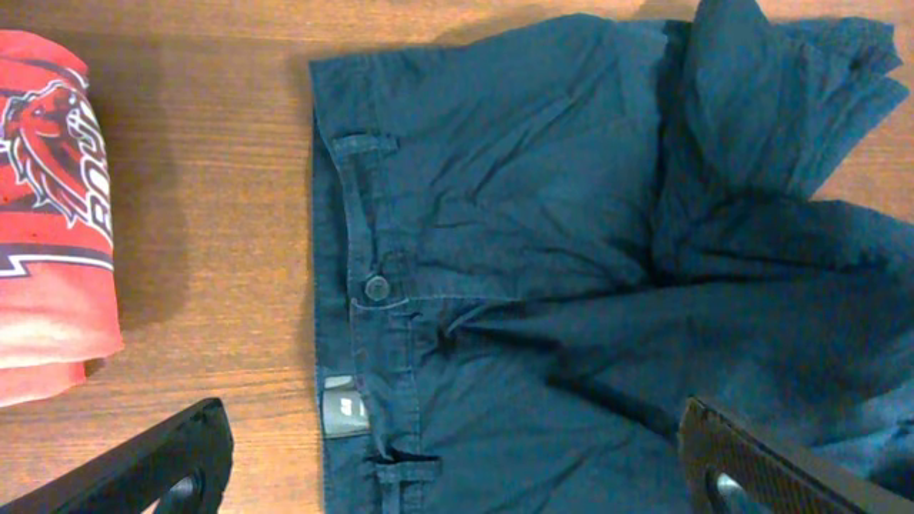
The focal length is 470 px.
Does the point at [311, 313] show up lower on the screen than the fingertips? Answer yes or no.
No.
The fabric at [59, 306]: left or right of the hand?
My answer: left.
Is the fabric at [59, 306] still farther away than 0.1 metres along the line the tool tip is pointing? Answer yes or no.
yes
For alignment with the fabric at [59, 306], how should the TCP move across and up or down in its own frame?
Shift 0.213 metres left and 0.059 metres down.
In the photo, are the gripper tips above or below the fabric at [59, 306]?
In the photo, the gripper tips are below the fabric at [59, 306].
